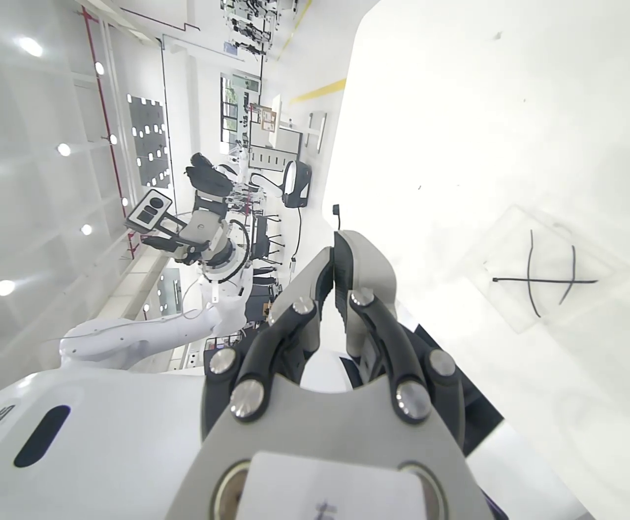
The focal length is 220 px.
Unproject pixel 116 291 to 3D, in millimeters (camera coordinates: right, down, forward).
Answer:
(-5537, 1220, 5594)

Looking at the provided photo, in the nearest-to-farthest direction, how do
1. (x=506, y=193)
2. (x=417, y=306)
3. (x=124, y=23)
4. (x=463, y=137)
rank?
(x=506, y=193) < (x=463, y=137) < (x=417, y=306) < (x=124, y=23)

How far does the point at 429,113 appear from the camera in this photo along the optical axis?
14.76 inches

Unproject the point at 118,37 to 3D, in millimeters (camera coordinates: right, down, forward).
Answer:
(-5176, -4948, 5242)

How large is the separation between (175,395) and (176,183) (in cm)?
774.0

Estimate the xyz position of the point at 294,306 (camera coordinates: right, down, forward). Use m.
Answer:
(-0.015, 0.024, 0.083)

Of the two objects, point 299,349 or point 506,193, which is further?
point 506,193

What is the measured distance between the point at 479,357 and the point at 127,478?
0.482 meters

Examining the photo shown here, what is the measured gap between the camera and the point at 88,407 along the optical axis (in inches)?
13.16

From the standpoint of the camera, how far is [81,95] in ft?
16.143

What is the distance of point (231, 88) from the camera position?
5.836 metres

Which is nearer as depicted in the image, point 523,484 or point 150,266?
point 523,484

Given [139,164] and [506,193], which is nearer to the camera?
[506,193]

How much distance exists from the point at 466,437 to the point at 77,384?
2.814 ft

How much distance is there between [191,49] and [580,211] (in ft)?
26.428

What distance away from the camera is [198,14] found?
5.058 meters

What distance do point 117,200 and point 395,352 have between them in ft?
27.959

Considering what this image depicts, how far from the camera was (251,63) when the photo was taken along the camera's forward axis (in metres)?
5.859

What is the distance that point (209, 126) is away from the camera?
6.204 meters

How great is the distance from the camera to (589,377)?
0.193 m

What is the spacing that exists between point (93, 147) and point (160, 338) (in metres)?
7.583

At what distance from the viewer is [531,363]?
23.2cm

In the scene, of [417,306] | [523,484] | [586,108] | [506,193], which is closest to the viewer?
[586,108]
